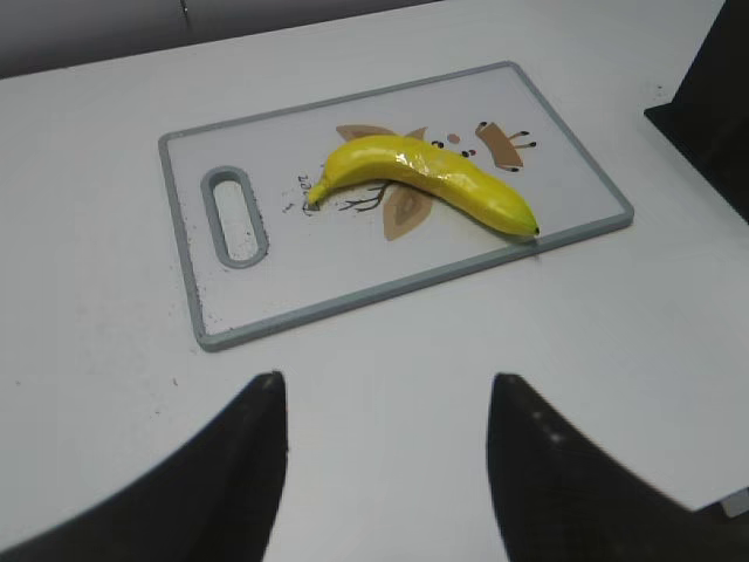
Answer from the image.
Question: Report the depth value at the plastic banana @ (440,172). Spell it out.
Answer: Forty-six centimetres.

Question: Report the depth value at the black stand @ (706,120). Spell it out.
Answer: Forty-eight centimetres.

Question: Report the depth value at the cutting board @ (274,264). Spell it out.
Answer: Forty-five centimetres.

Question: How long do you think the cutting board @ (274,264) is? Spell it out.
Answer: Thirty-six centimetres.

